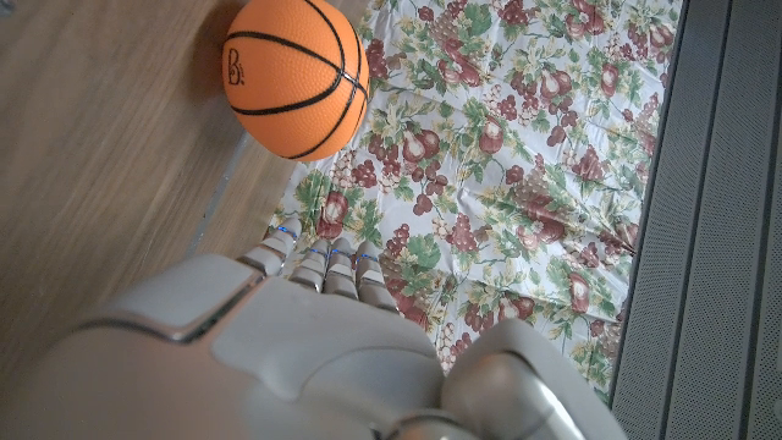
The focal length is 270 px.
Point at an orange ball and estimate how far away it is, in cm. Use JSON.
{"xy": [295, 59], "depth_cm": 17.2}
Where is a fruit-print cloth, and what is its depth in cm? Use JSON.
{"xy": [484, 179], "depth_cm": 64.0}
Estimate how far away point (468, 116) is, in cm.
61.3
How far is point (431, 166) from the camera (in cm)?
62.6
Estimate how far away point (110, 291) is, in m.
0.184
